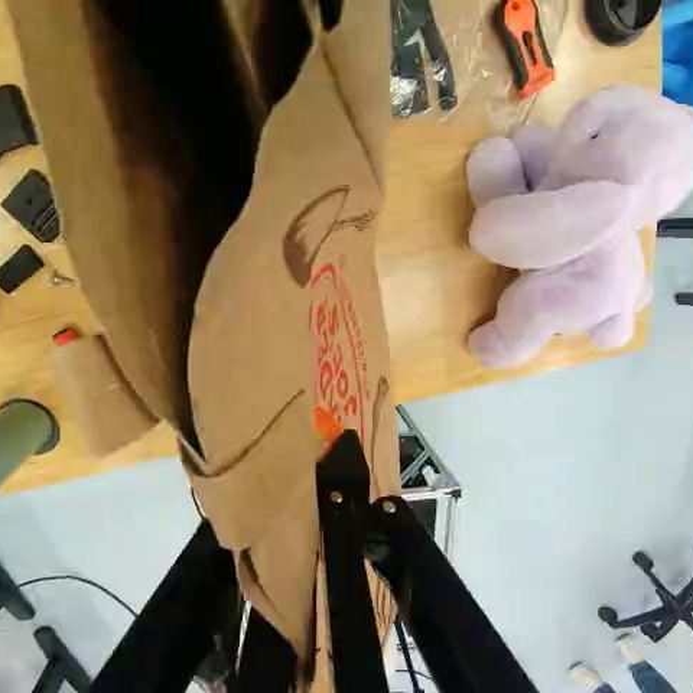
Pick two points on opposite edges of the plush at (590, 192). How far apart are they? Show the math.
Real size: about 24.7 cm
Edge pixels: (590, 97), (590, 338)
Size in the image = 338 - 97 = 241 px
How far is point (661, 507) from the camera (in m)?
1.56
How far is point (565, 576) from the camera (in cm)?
166.5
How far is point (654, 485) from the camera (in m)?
1.52
